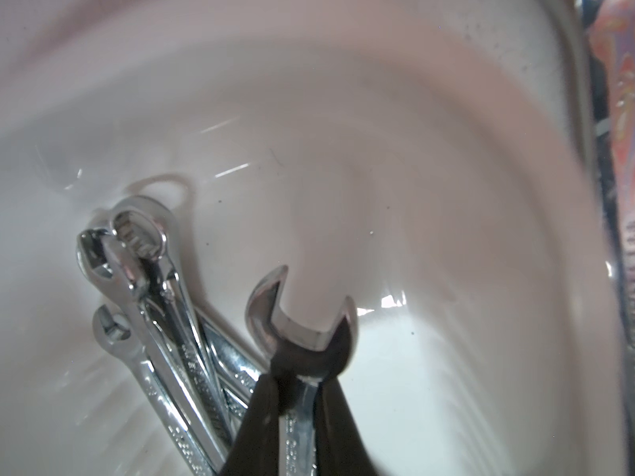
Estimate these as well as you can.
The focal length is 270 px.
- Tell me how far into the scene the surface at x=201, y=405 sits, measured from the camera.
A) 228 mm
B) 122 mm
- B) 122 mm
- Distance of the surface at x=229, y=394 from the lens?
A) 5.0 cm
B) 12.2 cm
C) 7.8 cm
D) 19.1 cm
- B) 12.2 cm
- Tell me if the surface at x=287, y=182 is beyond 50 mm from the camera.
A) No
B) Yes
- B) Yes
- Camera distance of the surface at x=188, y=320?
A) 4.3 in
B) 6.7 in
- A) 4.3 in
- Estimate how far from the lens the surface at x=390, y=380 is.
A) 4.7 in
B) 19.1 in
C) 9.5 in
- A) 4.7 in
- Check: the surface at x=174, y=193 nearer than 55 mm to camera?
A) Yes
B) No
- B) No
